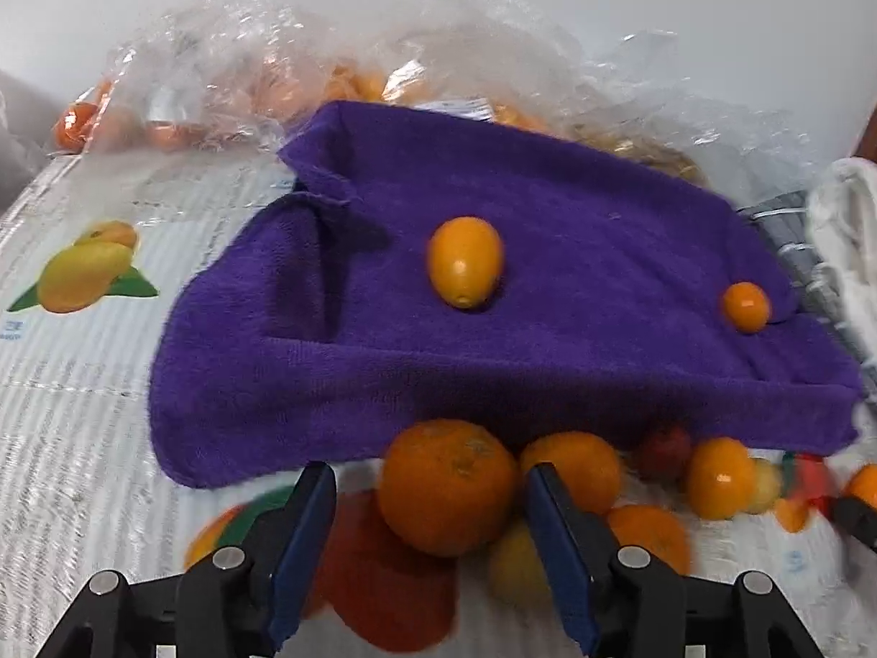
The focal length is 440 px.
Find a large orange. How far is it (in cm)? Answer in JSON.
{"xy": [446, 491], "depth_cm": 11.1}
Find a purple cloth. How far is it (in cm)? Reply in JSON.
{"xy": [599, 267], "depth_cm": 23.2}
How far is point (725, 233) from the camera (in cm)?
28.9
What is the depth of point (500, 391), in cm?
13.1
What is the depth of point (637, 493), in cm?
15.2
